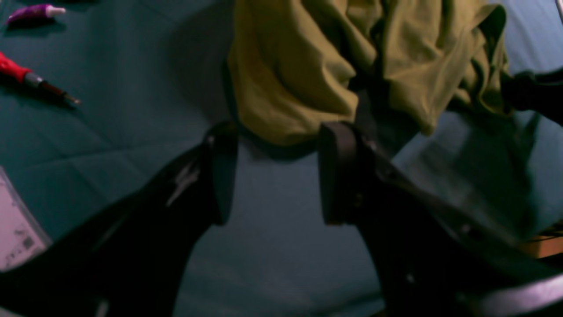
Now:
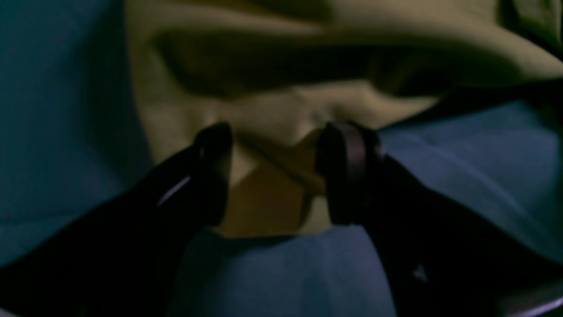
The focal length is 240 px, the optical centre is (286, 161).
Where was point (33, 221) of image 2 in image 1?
[149, 146]
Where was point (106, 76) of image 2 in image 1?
[205, 66]
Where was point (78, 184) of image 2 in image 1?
[184, 123]
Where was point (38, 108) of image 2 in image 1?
[159, 81]
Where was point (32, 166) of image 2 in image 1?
[152, 113]
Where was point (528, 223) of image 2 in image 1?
[441, 143]
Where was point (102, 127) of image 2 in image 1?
[202, 92]
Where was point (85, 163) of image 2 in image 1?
[189, 111]
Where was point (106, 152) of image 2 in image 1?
[204, 105]
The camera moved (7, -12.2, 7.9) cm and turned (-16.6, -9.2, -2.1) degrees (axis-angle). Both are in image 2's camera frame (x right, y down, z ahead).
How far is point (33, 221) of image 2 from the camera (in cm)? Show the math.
In image 1: (149, 146)
Lens distortion: too large to triangulate
Estimated depth ~ 14.9 cm
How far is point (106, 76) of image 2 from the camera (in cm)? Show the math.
In image 1: (205, 66)
Lens distortion: small
Without the rotation = (205, 66) rotated by (16.6, 9.2, 2.1) degrees = (241, -24)
Disparity in x = 241 - 106 = 135 px
Pixels from centre = 241 - 286 = -45 px
Depth = (focal length * move right - pixels from centre * move ahead) / disparity = (240 * 7 - (-45) * 7.9) / 135 = (1680 - (-355.5)) / 135 = 2035.5 / 135 = 15.1 cm
